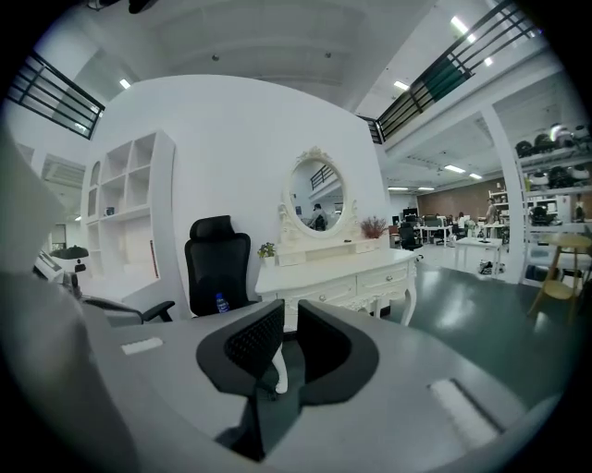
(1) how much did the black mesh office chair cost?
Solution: I can't tell the chair's price from the photo.
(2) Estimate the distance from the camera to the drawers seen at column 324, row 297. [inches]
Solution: It's 24.0 inches away.
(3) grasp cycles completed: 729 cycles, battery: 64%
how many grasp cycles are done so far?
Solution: 729 grasp cycles have been completed.
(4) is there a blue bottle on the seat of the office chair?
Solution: Yes, there's a blue bottle on the chair seat.
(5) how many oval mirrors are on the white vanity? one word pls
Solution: One
